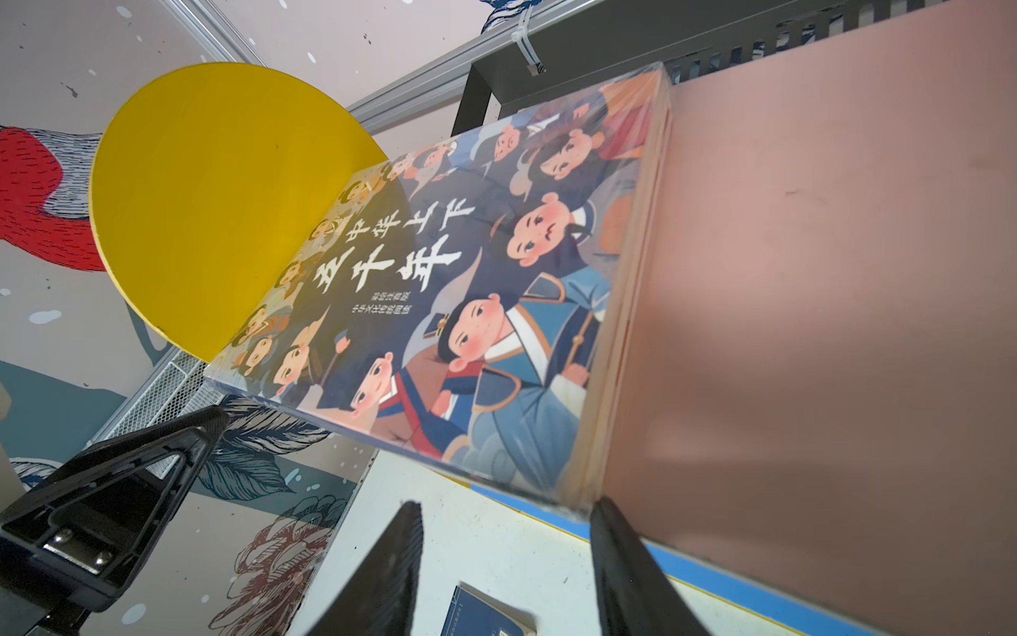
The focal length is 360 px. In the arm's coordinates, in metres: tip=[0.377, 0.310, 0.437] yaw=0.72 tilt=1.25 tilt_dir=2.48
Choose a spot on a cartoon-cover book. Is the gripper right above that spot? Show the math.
Cartoon-cover book: at (432, 327)
Going straight down, the gripper lands at: (502, 517)
Offset right in the picture ≈ -0.021 m
Offset up in the picture ≈ 0.057 m
Picture right, in the arm's axes = (cos(yaw), sin(yaw)) = (cos(0.72), sin(0.72)) = (0.752, 0.659)
Picture up, in the arm's axes = (-sin(yaw), cos(yaw)) = (-0.659, 0.752)
Move = offset right × picture right + offset up × picture up = -0.021 × (0.752, 0.659) + 0.057 × (-0.659, 0.752) = (-0.053, 0.029) m
Target = tip + move = (0.377, 0.310) + (-0.053, 0.029) = (0.324, 0.339) m
Distance to move = √((-0.053)² + 0.029²) = 0.060 m
Lined up (within 0.02 m)? 0.060 ≥ 0.02, so no
